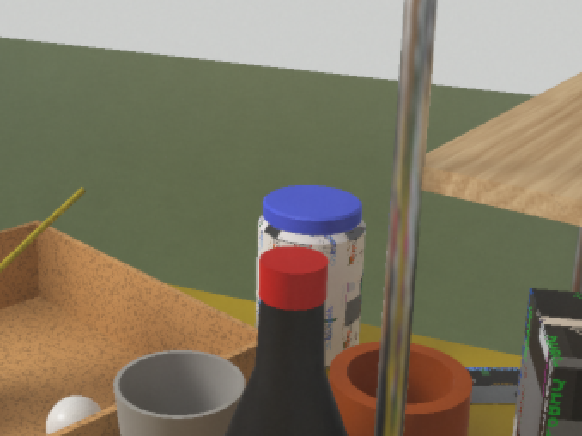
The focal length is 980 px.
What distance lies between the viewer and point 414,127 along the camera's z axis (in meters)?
0.416

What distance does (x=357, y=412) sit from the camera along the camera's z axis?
26.46 inches

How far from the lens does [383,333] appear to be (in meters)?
0.455

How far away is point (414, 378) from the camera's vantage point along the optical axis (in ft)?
2.447

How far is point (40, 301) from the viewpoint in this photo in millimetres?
890
